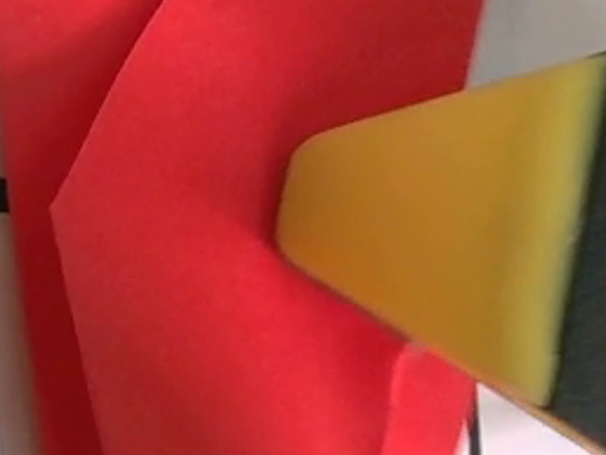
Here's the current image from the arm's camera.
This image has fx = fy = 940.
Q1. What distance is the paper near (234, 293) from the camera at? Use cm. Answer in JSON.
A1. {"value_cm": 12.2}

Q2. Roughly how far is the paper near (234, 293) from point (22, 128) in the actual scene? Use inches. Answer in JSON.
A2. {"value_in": 1.3}

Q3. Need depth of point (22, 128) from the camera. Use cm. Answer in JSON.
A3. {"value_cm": 10.8}

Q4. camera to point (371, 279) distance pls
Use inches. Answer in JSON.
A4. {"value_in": 4.2}

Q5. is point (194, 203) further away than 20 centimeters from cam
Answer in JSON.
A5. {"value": false}

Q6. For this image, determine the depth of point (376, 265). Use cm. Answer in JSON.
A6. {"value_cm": 10.7}

